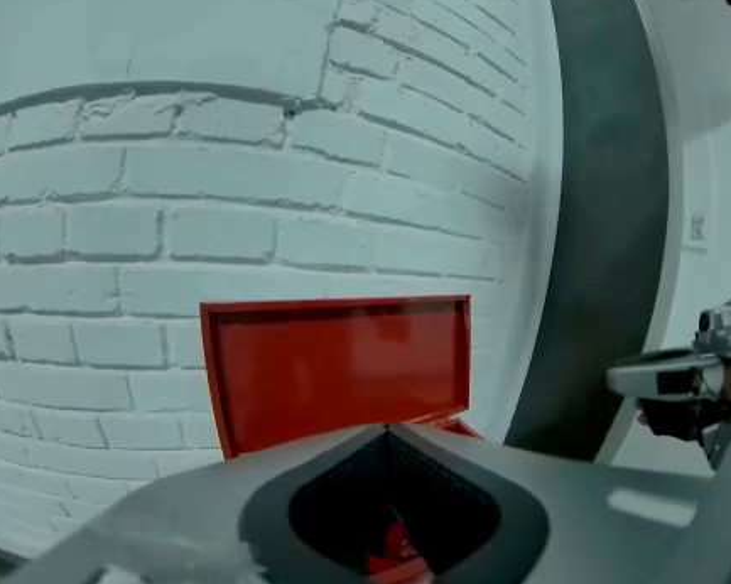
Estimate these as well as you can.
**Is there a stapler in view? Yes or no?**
No.

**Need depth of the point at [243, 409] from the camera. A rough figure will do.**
Approximately 0.27 m.

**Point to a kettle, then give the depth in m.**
No kettle visible.

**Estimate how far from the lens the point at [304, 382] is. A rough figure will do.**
Approximately 0.30 m.

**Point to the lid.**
[335, 367]

